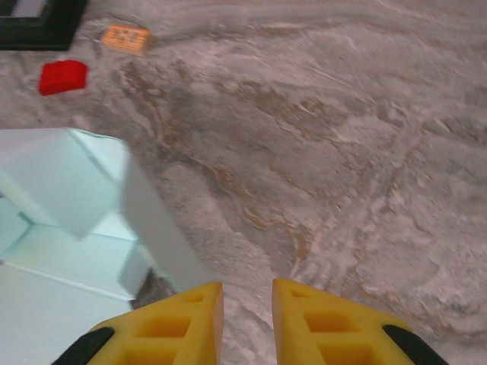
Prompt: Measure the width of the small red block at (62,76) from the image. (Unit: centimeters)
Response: approximately 3.7 centimeters

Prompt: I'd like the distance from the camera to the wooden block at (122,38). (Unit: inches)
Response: approximately 14.4 inches

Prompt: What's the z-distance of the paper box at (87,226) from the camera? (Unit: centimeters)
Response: approximately 15.0 centimeters

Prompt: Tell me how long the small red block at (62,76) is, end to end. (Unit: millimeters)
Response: approximately 58 millimeters

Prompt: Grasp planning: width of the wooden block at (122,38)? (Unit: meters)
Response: approximately 0.033 meters

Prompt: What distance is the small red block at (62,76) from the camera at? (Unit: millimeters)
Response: approximately 363 millimeters

